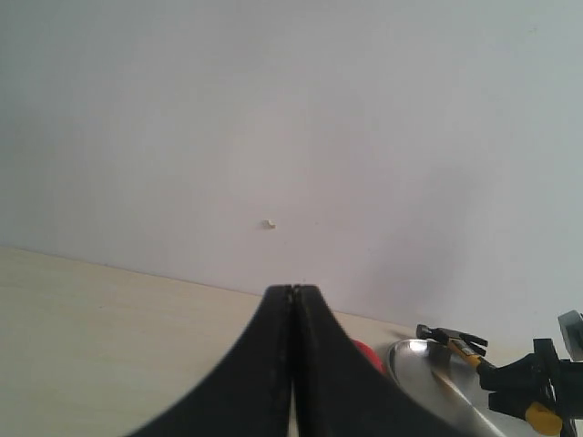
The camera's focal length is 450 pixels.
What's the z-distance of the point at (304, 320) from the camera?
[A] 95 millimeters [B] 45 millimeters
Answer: A
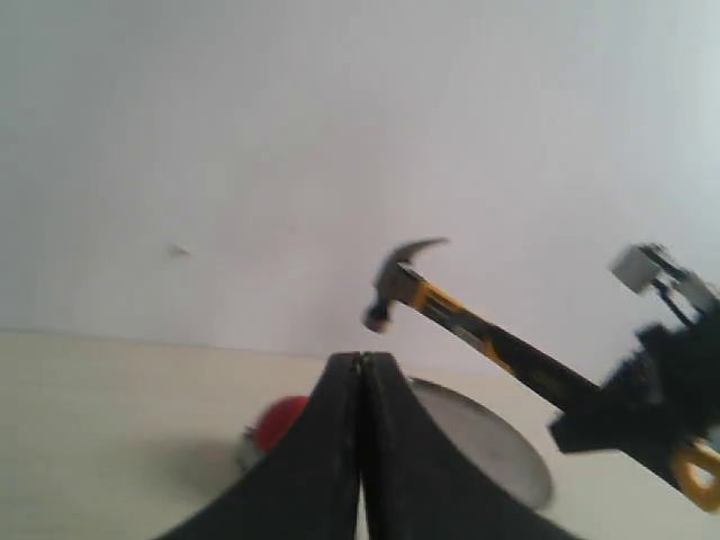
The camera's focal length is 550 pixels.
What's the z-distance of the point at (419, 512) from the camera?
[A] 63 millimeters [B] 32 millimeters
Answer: A
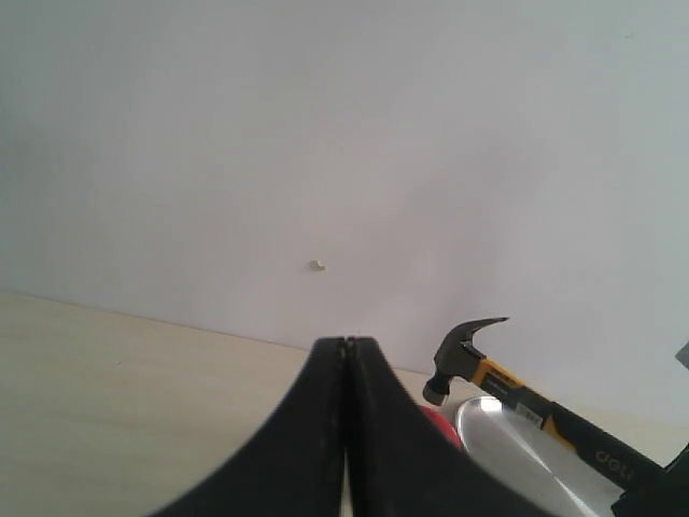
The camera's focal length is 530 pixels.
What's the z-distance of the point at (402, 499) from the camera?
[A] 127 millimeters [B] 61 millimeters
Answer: B
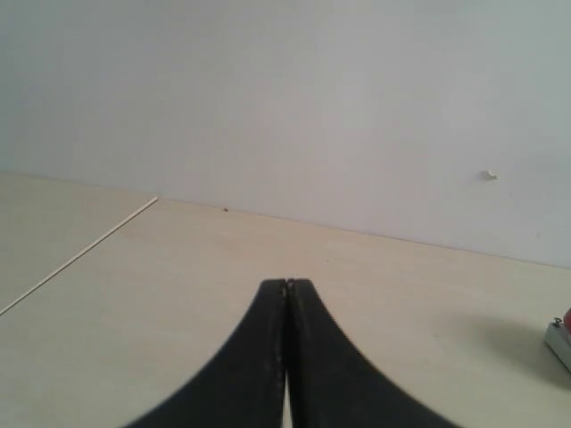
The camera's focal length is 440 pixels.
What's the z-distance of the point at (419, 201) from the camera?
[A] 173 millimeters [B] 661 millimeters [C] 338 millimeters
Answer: B
